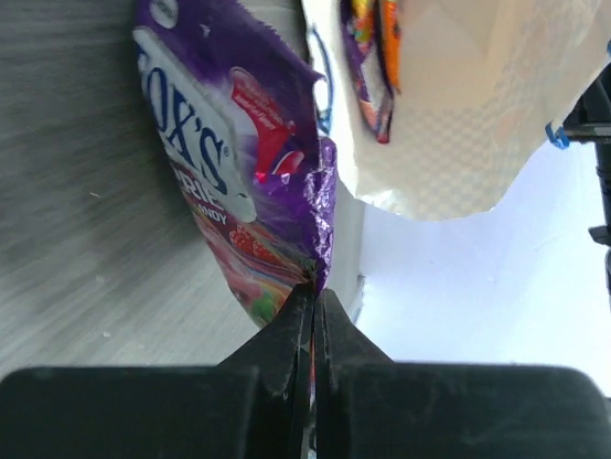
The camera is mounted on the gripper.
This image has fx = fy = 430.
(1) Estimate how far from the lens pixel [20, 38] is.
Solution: 13.2cm
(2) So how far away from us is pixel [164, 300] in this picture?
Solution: 22.7cm
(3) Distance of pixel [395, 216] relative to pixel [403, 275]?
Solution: 13.5cm
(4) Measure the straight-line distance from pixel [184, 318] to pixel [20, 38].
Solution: 16.1cm
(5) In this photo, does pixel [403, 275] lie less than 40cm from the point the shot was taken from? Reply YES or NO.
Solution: NO
